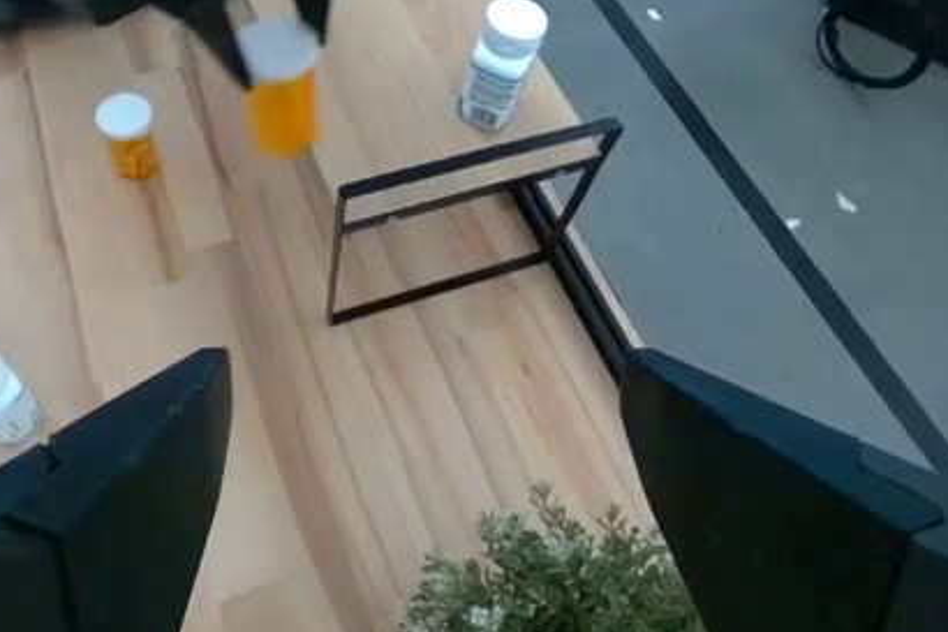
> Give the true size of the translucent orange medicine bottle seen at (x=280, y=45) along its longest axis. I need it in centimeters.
about 7.7 centimeters
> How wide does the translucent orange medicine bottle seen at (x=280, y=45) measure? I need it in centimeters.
about 3.3 centimeters
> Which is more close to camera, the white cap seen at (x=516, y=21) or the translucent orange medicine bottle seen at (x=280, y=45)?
the translucent orange medicine bottle
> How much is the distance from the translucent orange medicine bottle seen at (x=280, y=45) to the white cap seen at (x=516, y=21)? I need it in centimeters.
about 16.6 centimeters
